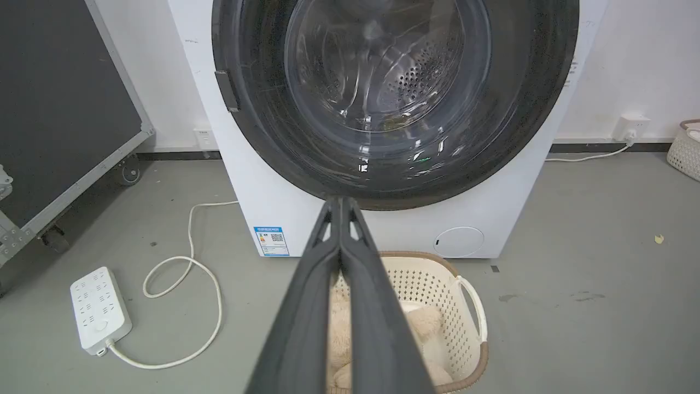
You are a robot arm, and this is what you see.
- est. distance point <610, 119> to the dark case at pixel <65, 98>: 1.87m.
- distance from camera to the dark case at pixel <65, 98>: 0.77m.
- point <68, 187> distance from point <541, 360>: 1.31m.
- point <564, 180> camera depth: 0.92m.
